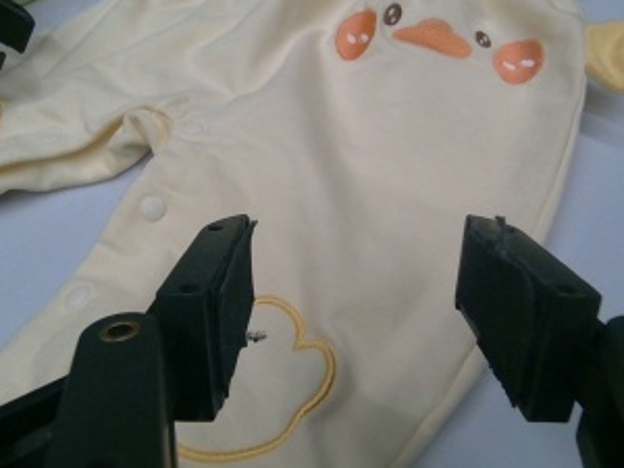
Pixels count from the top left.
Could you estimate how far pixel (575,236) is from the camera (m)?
0.172m
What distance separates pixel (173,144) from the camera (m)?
0.207m
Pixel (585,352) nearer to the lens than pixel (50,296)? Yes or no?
yes
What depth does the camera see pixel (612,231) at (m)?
0.172m
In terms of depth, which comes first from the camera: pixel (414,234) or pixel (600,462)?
pixel (600,462)
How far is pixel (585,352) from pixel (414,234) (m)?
0.109m
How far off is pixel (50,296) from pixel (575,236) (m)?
0.203m
